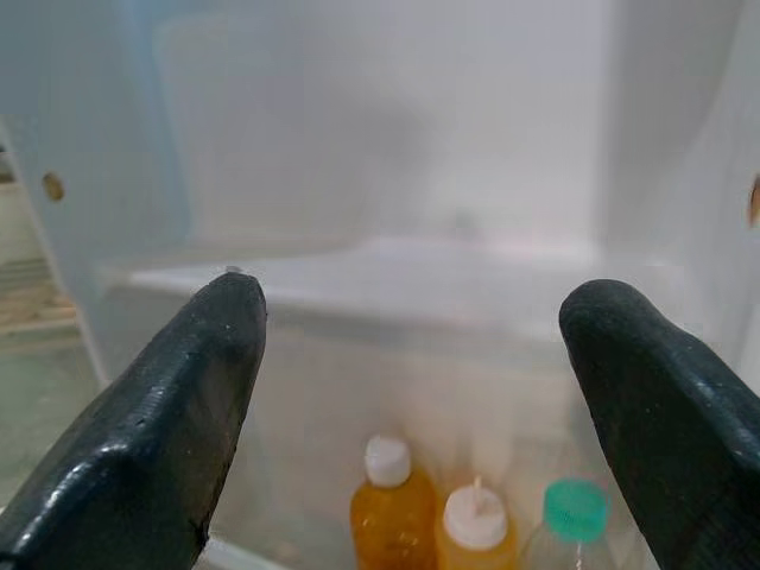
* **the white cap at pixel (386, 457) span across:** 3.0cm
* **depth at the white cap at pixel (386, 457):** 31.5cm
